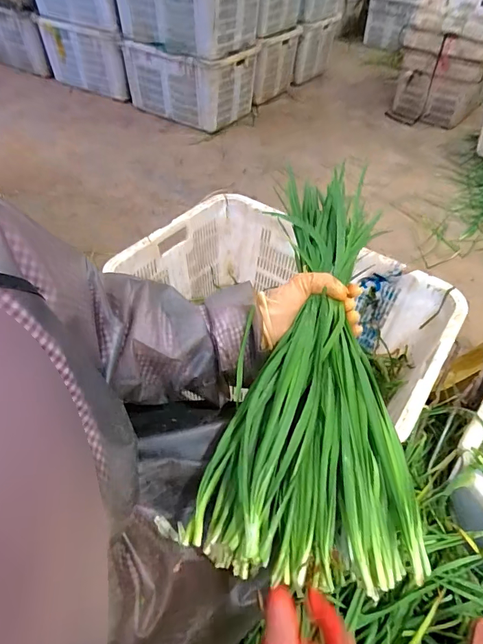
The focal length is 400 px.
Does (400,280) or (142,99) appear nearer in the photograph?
(400,280)

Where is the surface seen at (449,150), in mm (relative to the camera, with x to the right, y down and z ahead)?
(1230, -1014, 2351)

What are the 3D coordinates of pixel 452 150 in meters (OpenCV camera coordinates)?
(1.248, -1.012, 2.346)

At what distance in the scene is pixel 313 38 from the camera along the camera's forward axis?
2.407 meters

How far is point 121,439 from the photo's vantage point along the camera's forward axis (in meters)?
0.311

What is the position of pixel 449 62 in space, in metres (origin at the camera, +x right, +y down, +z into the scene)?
(1.112, -1.391, 2.125)

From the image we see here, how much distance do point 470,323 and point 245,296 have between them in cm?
107.8

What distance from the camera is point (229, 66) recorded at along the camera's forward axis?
189.1 cm

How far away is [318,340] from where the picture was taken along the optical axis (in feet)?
1.419

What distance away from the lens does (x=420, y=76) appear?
2238 millimetres

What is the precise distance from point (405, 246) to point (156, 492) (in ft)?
4.653

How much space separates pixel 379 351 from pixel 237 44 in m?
1.593

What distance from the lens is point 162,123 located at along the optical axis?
7.345 feet

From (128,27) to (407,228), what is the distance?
5.249 ft

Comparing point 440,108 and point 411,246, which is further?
point 440,108

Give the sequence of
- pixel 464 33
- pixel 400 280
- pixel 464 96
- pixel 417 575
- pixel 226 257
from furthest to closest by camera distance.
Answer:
1. pixel 464 96
2. pixel 464 33
3. pixel 226 257
4. pixel 400 280
5. pixel 417 575

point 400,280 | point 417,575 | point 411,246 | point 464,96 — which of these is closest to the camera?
point 417,575

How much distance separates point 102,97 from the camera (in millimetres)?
2364

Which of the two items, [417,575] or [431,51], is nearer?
[417,575]

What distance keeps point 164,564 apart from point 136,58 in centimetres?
224.9

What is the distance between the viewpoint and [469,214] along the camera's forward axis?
176.1 centimetres

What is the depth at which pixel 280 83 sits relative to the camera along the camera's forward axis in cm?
240.1

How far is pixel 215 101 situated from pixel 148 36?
40.7 centimetres
